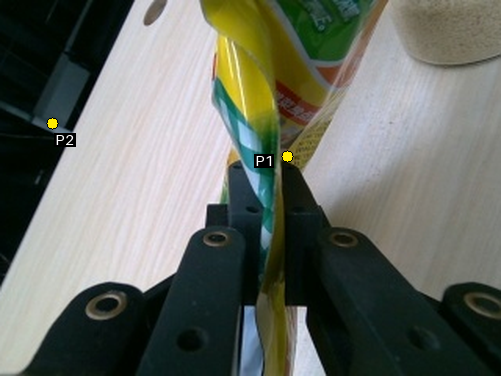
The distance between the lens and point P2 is 148 cm.
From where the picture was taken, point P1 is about 12 cm away.
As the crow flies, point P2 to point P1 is 166 cm.
